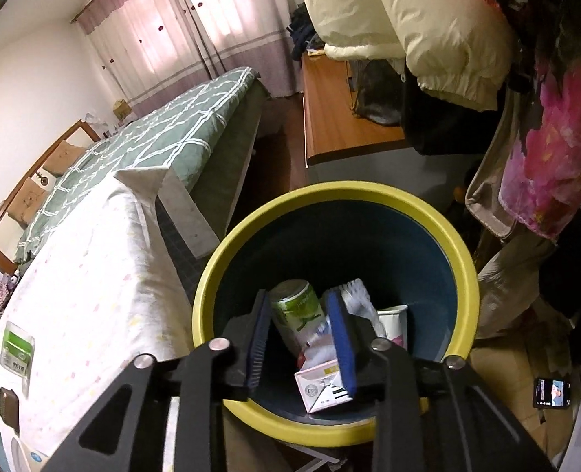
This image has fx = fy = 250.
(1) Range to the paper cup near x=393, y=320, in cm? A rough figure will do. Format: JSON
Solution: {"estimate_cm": 27}
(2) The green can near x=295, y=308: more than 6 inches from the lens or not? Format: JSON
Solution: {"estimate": true}
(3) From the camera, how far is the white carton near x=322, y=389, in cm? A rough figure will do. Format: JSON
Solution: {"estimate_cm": 18}
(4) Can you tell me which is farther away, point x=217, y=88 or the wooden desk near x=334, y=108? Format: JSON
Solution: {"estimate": "point x=217, y=88"}
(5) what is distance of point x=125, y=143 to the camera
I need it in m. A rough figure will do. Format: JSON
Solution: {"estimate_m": 1.47}
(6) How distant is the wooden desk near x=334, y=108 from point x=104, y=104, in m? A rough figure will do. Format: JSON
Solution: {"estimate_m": 3.42}
